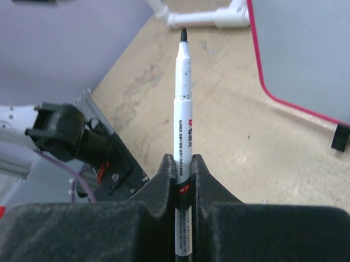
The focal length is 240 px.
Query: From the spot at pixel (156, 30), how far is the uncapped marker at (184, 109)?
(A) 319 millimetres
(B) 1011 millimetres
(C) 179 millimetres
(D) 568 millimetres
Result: D
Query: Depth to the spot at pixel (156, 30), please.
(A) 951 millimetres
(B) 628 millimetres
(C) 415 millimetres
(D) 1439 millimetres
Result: B
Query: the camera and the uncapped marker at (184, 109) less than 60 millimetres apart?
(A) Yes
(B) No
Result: B
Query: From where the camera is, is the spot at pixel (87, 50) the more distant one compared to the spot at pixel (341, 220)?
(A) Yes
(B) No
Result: A
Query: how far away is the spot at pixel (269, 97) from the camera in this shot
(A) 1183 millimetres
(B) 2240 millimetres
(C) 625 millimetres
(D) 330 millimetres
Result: D
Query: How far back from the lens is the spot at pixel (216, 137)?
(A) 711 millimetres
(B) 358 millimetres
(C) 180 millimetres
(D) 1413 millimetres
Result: B
